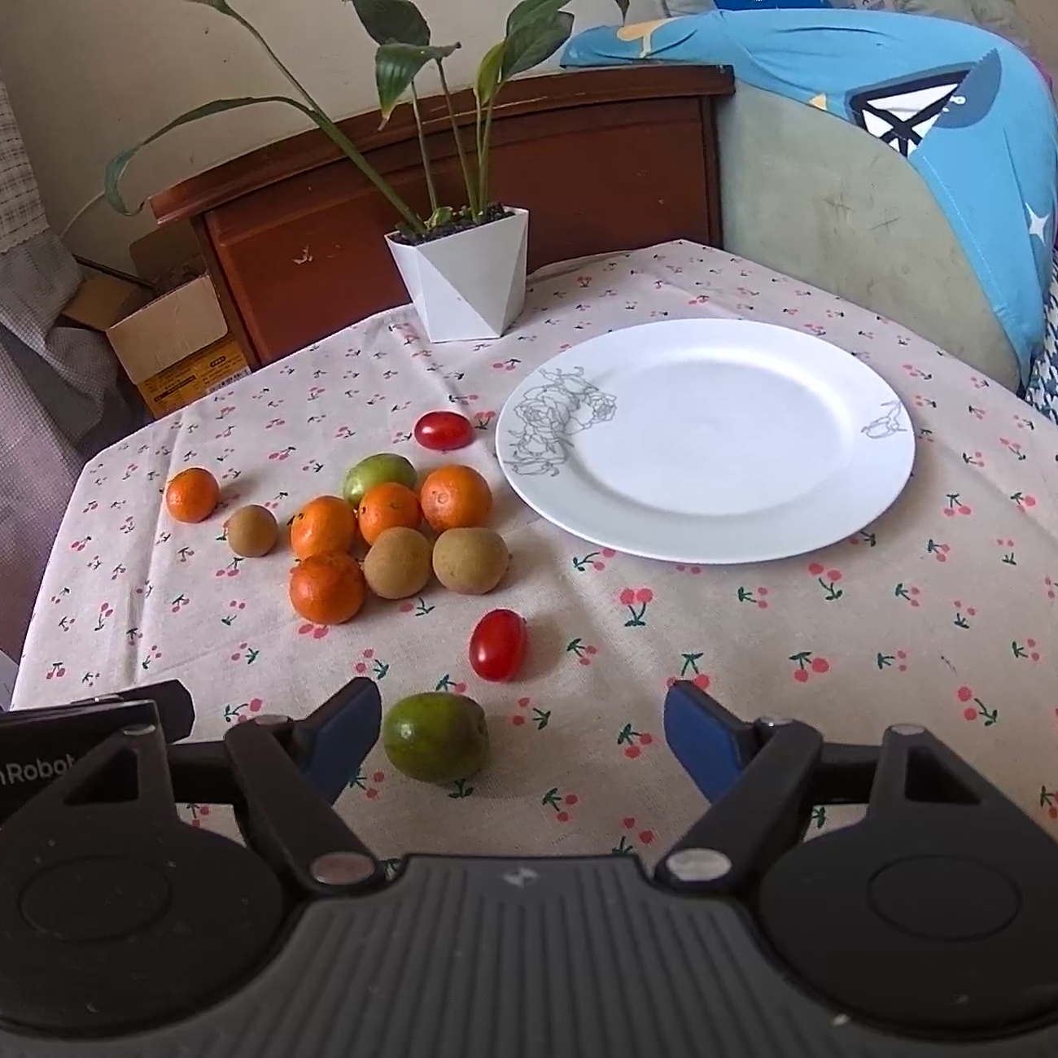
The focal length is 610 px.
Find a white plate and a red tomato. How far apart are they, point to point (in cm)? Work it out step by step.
White plate: pixel (706, 442), depth: about 27.6 cm
Red tomato: pixel (497, 644), depth: about 20.3 cm
Gap in the image plane: about 12.7 cm
Depth gap = 27.6 - 20.3 = 7.3 cm
Distance = sqrt(gap in the image plane^2 + depth gap^2) = sqrt(12.7^2 + 7.3^2) = 14.6 cm
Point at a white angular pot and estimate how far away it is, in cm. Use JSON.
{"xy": [466, 281], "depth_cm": 37.9}
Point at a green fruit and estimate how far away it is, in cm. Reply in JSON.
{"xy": [435, 736], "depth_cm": 17.1}
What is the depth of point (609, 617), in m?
0.220
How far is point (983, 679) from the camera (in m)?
0.166
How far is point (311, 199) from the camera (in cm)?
38.1
